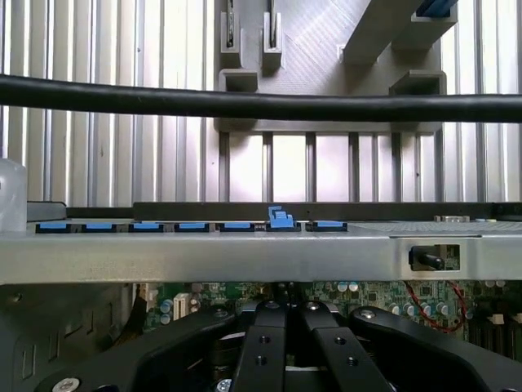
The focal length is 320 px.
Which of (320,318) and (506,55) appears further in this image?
(506,55)

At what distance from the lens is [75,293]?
184mm

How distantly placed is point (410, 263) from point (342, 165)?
0.183 m

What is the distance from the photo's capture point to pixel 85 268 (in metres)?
0.117

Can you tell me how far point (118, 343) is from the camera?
0.200 meters

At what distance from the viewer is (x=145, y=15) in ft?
0.962

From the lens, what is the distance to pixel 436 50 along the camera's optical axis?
0.969ft

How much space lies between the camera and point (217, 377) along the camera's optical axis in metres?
0.100

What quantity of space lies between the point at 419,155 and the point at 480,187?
0.210 ft

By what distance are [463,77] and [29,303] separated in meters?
0.372

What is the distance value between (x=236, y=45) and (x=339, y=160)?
133 millimetres

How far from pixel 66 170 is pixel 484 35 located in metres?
0.410

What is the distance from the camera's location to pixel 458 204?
0.274 meters

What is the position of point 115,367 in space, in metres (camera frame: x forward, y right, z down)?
(0.078, -0.036, 0.041)

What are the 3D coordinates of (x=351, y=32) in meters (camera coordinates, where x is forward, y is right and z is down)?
(0.292, 0.083, -0.153)

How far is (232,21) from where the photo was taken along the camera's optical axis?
267 mm

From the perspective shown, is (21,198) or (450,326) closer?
(21,198)

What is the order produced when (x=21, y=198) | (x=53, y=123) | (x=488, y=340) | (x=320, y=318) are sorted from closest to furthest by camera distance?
(x=320, y=318) → (x=21, y=198) → (x=488, y=340) → (x=53, y=123)

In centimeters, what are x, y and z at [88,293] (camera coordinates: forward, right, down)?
(19.9, -10.8, 5.8)

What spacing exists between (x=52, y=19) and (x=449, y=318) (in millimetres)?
441

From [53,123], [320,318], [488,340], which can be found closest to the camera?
[320,318]

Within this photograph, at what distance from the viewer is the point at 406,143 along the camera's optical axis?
0.297 m
